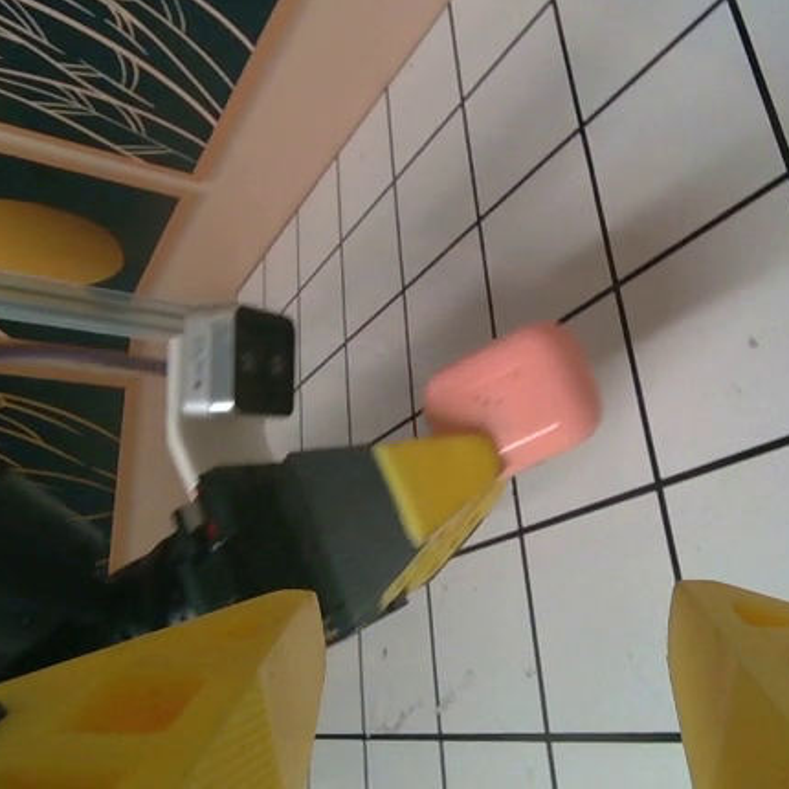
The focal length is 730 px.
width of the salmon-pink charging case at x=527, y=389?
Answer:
About 4.9 centimeters.
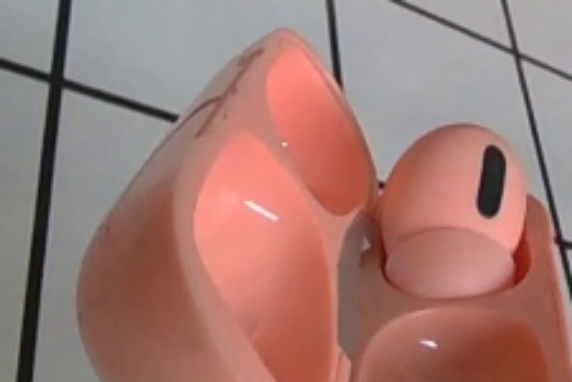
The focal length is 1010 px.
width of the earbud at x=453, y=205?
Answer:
About 1.5 centimeters.
